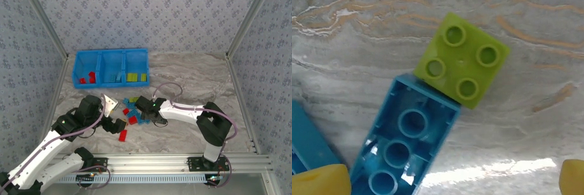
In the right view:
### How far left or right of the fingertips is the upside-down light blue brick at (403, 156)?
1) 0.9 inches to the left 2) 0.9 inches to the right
1

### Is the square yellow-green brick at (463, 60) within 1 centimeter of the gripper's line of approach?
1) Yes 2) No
2

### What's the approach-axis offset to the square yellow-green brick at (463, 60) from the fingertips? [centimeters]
3.0 centimeters.

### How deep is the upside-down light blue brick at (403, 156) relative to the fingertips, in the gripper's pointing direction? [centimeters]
1.9 centimeters.

